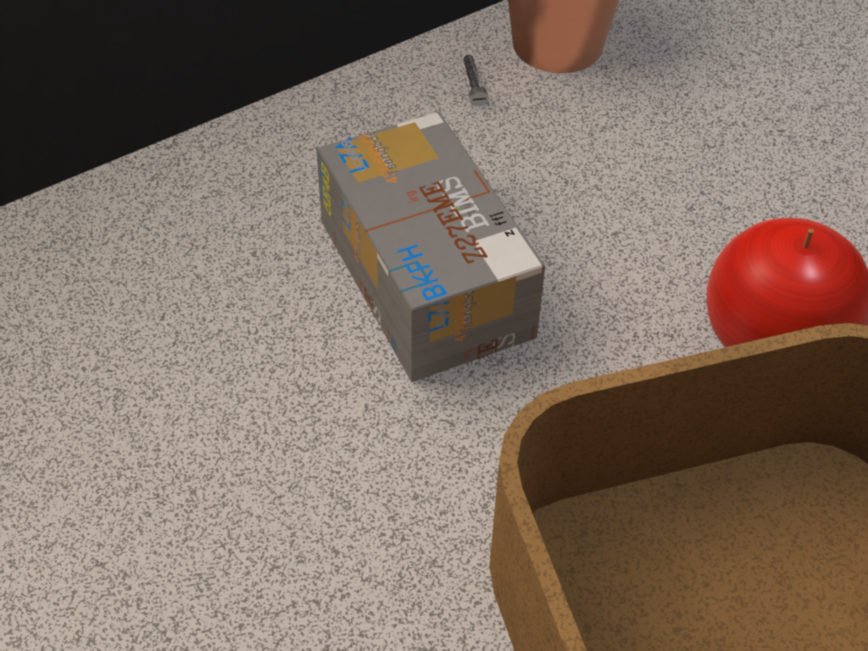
The distance from the surface at x=143, y=459 to the bolt @ x=476, y=90 is 29.3 cm.
The distance from the camera to the box @ x=429, y=245 is 62.6 cm.
By my estimate, the surface at x=662, y=592 is 56.8 cm from the camera.
The camera is separated from the bolt @ x=476, y=90 by 76.3 cm.
